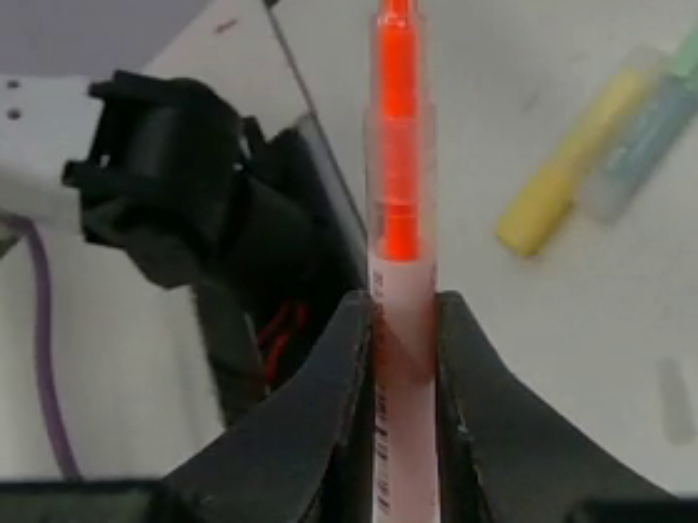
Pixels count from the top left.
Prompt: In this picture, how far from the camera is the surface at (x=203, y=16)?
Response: 76.6 centimetres

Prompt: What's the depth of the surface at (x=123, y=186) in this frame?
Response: 45.1 centimetres

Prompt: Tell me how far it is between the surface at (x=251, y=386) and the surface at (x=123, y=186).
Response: 15.4 centimetres

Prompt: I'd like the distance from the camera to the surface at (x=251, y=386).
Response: 55.6 centimetres

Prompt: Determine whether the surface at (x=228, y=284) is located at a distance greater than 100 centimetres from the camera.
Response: no

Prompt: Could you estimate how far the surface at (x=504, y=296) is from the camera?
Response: 46.6 centimetres

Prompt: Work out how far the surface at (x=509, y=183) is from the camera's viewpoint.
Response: 49.3 centimetres

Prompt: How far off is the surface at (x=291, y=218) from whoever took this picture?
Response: 53.0 centimetres

